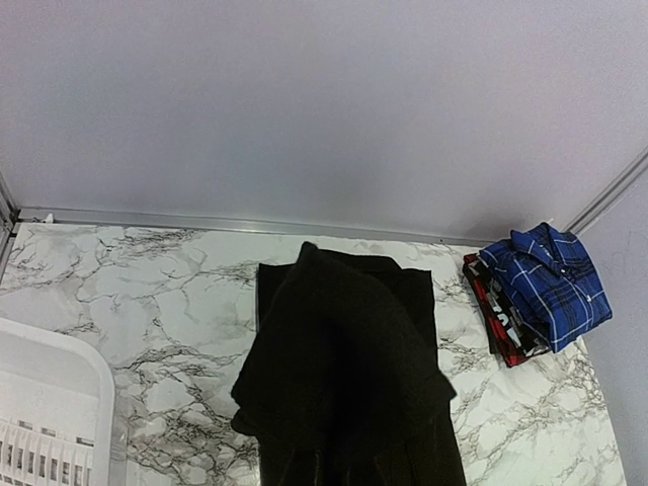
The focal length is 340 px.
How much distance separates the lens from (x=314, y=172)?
0.476 metres

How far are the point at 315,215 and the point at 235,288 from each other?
0.597 ft

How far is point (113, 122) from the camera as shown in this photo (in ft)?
1.111

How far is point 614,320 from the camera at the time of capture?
1.984 feet

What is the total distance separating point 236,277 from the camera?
46.3cm

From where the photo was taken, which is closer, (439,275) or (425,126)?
(425,126)

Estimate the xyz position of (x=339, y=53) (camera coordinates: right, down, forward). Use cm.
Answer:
(1.0, -21.2, 32.7)

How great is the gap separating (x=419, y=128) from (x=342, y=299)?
1.345 ft

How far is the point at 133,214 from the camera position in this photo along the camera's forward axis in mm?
461

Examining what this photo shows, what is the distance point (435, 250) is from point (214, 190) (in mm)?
409

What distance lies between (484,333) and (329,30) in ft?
1.713

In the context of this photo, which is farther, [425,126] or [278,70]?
[425,126]

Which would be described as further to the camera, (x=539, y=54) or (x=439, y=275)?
(x=439, y=275)

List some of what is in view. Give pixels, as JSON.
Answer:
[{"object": "shirt", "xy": [344, 385]}]

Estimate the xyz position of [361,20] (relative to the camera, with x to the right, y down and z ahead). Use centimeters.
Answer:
(3.3, -23.6, 29.7)

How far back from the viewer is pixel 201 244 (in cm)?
47.3

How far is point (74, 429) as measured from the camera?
0.852ft

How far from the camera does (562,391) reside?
0.527 metres
